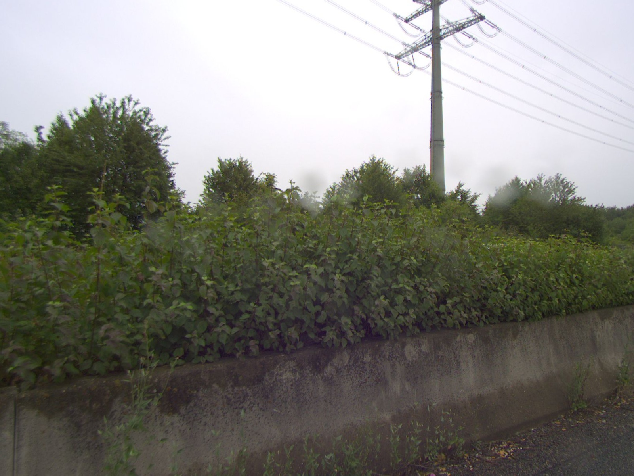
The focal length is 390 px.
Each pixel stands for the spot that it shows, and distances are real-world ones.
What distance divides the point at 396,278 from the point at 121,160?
1088 inches

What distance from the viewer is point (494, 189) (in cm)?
4807

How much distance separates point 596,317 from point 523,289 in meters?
1.23

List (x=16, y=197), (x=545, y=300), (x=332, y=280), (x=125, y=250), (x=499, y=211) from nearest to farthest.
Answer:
(x=125, y=250) → (x=332, y=280) → (x=545, y=300) → (x=16, y=197) → (x=499, y=211)

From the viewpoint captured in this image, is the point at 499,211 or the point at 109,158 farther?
the point at 499,211

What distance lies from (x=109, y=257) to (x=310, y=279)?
4.20 ft

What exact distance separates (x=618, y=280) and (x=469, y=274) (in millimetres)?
2625

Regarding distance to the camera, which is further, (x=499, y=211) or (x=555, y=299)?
(x=499, y=211)

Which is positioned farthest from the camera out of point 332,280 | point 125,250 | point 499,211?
point 499,211

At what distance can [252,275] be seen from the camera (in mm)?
2286

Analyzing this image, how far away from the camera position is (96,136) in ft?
78.5

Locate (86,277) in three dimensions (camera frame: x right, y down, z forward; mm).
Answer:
(-1173, 194, 2019)

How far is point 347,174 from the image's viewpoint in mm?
38511

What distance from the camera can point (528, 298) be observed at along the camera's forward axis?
351 centimetres

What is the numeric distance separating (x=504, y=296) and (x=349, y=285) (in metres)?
1.35

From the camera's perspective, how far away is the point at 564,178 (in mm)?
40095

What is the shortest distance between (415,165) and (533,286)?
1647 inches

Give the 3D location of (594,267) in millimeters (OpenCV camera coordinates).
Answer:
(3049, 312, 4223)

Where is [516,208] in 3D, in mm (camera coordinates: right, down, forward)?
(22546, -3154, 43506)

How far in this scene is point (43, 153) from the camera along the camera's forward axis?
2529 centimetres

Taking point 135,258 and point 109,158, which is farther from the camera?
point 109,158

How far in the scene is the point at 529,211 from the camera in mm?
40870

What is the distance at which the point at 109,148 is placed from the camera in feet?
84.4
